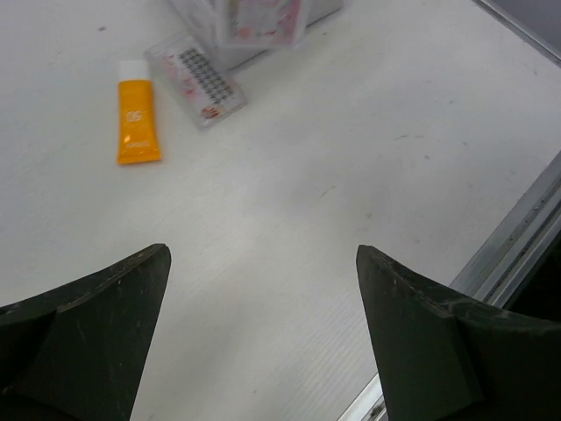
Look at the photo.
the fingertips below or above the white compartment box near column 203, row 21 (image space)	below
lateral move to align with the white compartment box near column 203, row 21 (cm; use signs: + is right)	-7.1
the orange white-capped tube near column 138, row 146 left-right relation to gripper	left
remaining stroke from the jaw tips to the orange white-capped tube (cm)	19.5
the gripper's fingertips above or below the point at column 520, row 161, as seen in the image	below
